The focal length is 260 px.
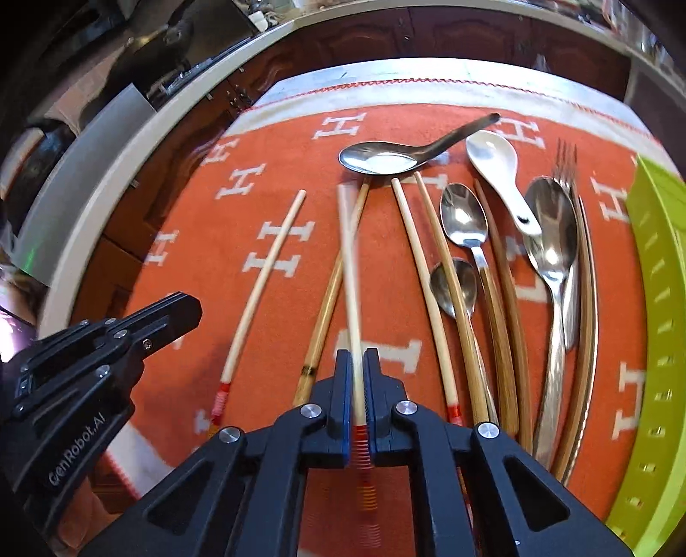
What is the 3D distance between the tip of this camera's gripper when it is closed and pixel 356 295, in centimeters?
4.1

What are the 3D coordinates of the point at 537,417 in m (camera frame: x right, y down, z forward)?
(0.093, 0.063, 0.099)

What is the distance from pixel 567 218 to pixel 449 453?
14.2 cm

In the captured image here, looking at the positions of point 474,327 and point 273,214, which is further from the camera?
point 273,214

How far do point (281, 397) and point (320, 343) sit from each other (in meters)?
0.040

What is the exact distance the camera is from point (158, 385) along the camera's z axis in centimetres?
16.7

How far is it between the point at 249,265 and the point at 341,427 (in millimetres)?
147

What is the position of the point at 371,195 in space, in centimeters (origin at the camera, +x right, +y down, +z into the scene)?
(1.2, -7.0, 17.8)

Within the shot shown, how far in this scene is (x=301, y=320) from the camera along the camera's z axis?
155mm

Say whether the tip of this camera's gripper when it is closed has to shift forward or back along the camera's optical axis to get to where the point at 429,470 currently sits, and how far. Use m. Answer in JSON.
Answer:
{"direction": "back", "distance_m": 0.076}

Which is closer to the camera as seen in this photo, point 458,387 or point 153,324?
point 153,324

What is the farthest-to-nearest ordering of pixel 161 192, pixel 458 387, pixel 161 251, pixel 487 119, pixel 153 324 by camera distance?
pixel 161 192 > pixel 161 251 > pixel 487 119 > pixel 458 387 > pixel 153 324

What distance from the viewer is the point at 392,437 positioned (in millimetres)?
71

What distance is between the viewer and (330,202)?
0.185m

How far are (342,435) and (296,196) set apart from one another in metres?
0.180

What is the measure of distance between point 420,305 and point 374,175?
0.355 feet

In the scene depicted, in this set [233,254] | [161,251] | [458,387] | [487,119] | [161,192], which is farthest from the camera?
[161,192]

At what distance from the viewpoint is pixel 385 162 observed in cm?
17.8

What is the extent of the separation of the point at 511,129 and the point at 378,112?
13.3 centimetres

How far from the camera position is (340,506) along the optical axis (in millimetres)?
107

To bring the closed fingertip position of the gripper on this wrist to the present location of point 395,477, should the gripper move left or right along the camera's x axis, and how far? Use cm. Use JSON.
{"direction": "right", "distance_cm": 2.0}

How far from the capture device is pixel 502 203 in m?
0.148

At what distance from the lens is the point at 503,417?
0.101m

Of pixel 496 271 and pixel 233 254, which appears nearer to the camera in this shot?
pixel 496 271

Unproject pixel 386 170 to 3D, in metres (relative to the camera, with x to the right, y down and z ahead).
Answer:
(0.023, -0.089, 0.174)

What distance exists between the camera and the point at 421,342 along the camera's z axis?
13.1cm

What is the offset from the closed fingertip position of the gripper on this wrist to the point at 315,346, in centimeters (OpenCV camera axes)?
(-2.2, -0.7, 1.2)
